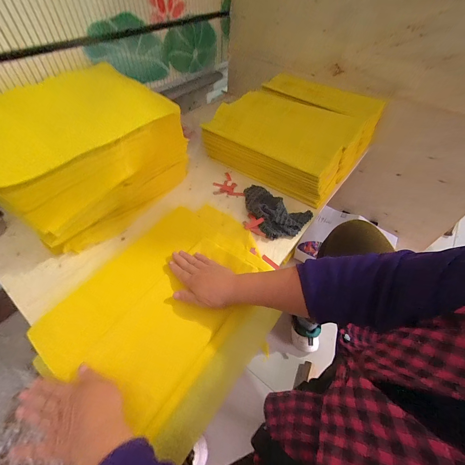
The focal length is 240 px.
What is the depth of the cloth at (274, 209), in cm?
58.1
